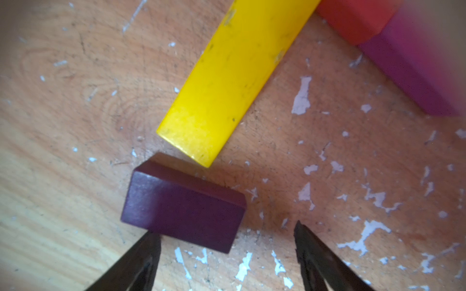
(1) Work out how far the long yellow block located at 261,25 is from the camera's viewpoint. Give it in cm. Leave out the unit.
Solution: 7.2
(2) Work out how far the dark purple block located at 175,204 is from the camera's viewpoint. Give it in cm. Leave out the unit.
Solution: 8.2
(3) What planar move lines the claw up with the long yellow block located at 261,25, no forward motion (cm)? Leave out the unit. Positive means left and down.
Solution: [-1.4, -9.9]
(4) What left-right shift would put the TCP in line with the dark purple block located at 175,204 (cm)? Leave out the unit. Positive means left.
Solution: 2.7
